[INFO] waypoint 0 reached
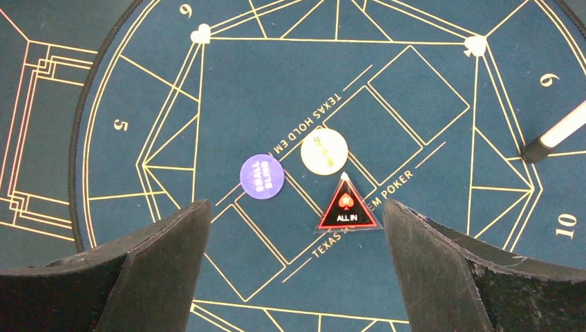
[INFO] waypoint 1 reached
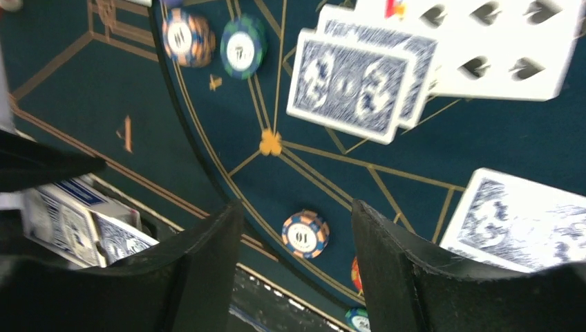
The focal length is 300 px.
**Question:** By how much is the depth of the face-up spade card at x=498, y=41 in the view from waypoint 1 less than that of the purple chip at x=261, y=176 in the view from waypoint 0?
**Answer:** 14.5 centimetres

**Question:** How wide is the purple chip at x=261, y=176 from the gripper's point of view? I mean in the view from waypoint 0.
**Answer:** 4.8 centimetres

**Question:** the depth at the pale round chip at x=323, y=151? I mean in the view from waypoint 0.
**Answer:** 31.2 centimetres

